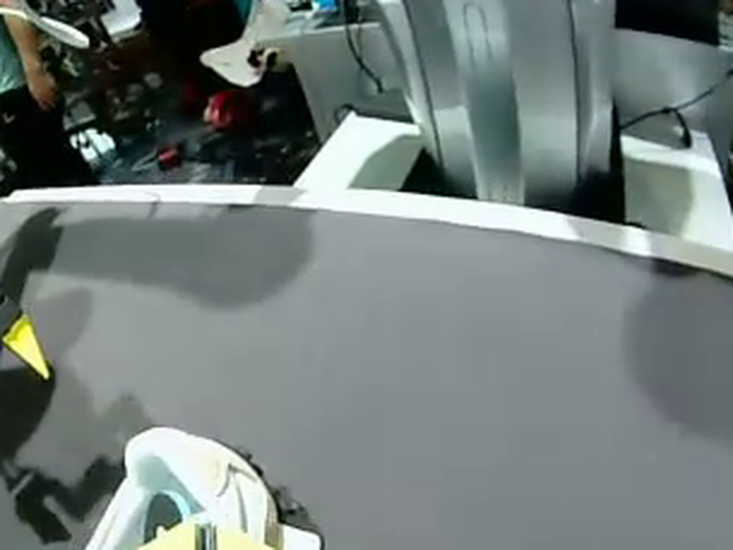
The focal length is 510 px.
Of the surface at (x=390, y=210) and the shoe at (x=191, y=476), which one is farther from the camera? The surface at (x=390, y=210)
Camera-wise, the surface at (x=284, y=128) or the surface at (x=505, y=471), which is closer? The surface at (x=505, y=471)
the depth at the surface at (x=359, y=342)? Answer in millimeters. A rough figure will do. 373 mm
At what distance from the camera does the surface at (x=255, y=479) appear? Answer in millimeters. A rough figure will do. 229 mm
